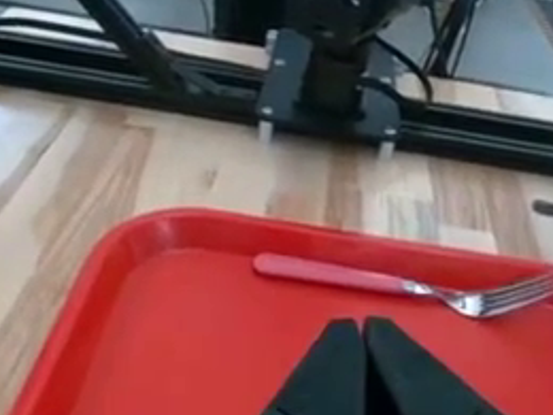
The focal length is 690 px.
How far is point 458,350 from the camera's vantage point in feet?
1.361

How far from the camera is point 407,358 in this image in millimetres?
87

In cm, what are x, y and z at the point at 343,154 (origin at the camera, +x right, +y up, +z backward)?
(5.7, 4.5, -59.5)

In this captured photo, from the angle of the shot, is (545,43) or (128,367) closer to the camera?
(128,367)

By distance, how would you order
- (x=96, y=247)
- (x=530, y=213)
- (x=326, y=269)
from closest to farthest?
(x=96, y=247)
(x=326, y=269)
(x=530, y=213)

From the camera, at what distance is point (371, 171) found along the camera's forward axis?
0.578 m

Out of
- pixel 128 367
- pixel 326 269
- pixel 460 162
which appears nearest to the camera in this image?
pixel 128 367

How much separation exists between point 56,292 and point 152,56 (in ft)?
0.834

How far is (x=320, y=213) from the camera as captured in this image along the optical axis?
517 millimetres

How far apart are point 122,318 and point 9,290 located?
0.071m

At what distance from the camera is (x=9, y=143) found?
1.778 ft

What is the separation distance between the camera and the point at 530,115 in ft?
2.277

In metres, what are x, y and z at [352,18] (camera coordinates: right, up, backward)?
(0.059, 0.147, -0.544)

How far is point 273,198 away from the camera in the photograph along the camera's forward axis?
1.723ft

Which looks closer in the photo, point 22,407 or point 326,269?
point 22,407

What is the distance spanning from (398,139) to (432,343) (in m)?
0.240

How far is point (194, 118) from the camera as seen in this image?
61.4 cm

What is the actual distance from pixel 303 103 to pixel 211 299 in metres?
0.241

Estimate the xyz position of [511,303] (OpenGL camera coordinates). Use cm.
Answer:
(15.4, -6.3, -45.1)

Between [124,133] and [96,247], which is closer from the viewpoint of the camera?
[96,247]

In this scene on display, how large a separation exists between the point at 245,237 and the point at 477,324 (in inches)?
6.32

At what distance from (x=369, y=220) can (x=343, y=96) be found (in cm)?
12.9

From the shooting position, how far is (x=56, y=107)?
0.597 meters
